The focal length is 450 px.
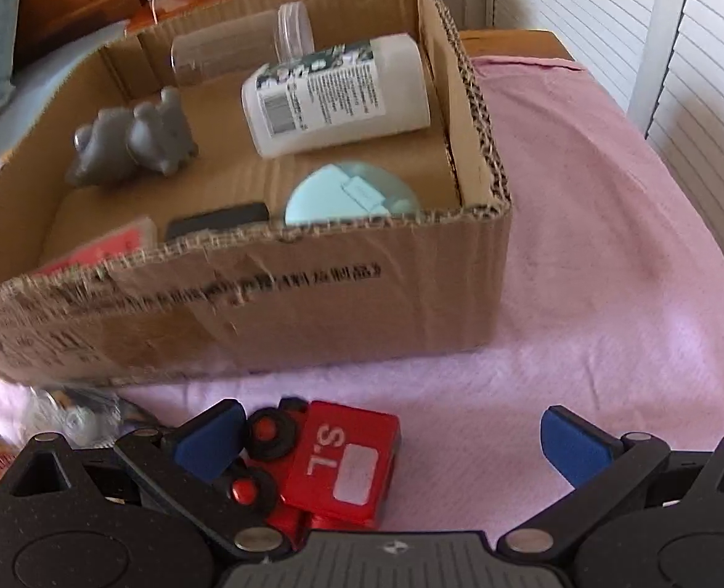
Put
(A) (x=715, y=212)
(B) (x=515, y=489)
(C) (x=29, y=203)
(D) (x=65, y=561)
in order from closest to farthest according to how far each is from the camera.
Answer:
(D) (x=65, y=561), (B) (x=515, y=489), (C) (x=29, y=203), (A) (x=715, y=212)

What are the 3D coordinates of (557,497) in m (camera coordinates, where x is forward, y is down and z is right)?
(0.137, 0.070, 0.067)

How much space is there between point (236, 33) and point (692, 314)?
304 mm

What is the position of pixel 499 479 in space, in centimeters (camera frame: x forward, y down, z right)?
(14.5, 6.4, 4.7)

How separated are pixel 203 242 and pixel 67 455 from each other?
2.53 inches

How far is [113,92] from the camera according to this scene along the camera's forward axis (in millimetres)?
297

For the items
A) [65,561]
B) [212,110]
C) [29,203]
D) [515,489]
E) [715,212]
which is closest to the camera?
[65,561]

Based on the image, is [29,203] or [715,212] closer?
[29,203]

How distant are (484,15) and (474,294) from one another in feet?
4.09

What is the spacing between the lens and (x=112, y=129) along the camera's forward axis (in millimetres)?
212

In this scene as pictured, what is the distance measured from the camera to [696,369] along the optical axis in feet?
0.48

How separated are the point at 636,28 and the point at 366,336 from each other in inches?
23.96

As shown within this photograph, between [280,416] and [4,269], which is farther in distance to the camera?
[4,269]

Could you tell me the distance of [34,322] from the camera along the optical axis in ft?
0.46

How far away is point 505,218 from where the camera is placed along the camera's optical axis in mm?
111

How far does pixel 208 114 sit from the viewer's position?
27.9 centimetres

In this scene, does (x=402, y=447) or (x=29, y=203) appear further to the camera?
(x=29, y=203)

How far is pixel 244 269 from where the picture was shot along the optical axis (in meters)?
0.12

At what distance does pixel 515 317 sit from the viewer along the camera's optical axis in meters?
0.18

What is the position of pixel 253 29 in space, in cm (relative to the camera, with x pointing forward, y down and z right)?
(25.8, -17.1, -7.3)

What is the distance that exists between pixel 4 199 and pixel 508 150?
28.5 cm

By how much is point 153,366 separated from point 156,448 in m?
0.10

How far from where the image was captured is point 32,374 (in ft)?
0.58
